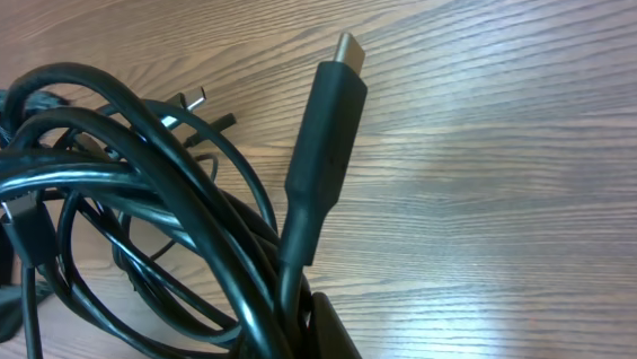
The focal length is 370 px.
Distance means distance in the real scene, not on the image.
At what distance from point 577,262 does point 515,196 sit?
80mm

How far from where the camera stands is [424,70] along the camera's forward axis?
365 mm

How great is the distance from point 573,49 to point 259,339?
1.221ft

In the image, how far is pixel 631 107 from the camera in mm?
314

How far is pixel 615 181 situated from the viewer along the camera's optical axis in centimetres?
32.7

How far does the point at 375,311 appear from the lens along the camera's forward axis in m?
0.42

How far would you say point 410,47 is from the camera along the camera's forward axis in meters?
0.37

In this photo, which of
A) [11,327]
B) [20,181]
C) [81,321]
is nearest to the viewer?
[20,181]

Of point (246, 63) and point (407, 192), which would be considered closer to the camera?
point (407, 192)

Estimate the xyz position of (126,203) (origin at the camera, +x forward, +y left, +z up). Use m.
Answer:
(0.088, 0.047, -0.006)

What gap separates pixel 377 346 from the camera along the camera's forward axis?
43.2 centimetres

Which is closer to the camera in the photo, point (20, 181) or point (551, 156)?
point (20, 181)

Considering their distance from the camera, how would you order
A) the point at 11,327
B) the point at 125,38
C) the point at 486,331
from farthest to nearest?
the point at 125,38
the point at 486,331
the point at 11,327

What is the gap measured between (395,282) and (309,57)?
10.56 inches

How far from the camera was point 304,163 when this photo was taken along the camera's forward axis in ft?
0.26

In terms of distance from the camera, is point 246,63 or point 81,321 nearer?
point 246,63

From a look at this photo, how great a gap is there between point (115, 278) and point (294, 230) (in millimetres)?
602

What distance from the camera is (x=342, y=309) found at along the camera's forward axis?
1.445 feet

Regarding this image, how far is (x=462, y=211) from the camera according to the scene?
0.37 m

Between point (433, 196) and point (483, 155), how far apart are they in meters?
0.06

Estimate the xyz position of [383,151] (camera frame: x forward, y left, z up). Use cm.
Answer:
(39.2, -6.9, 3.0)

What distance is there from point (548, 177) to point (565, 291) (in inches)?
4.36

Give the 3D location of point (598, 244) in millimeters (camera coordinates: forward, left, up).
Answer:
(339, -253, -59)
